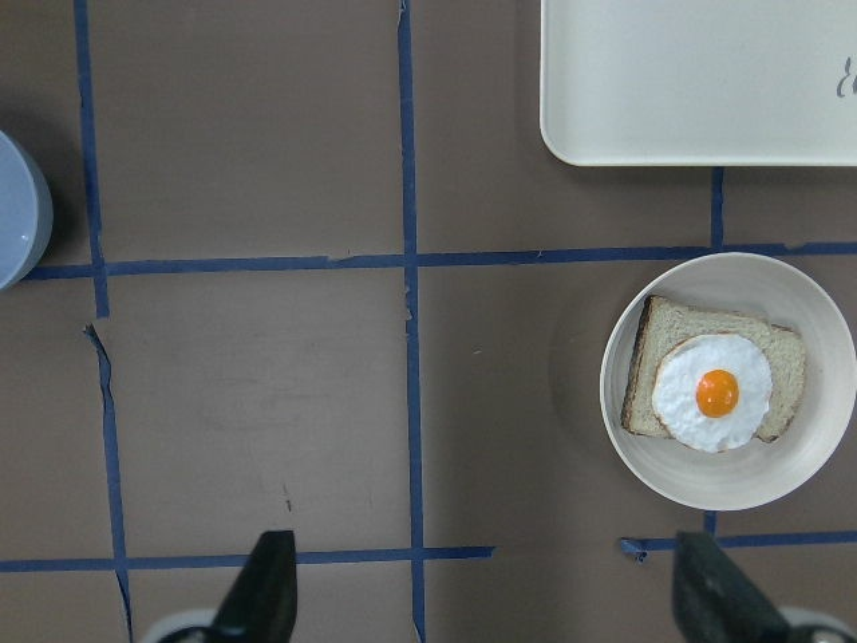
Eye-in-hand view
Where, right or left, would the plate at pixel column 747, row 476 be in a top-bottom flipped copy of the picture? Return JSON.
Answer:
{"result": "right"}
If the image were mistakenly rotated 180 degrees, which side of centre would the fried egg at pixel column 713, row 381 land on, right or left? Return JSON.
Answer:
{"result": "left"}
On which side should I place a label so it sits over the plate at pixel column 747, row 476, right or left? Return JSON.
Answer:
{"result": "right"}
Is the fried egg at pixel column 713, row 381's pixel x-coordinate less than half the image width? Return JSON.
Answer:
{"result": "no"}
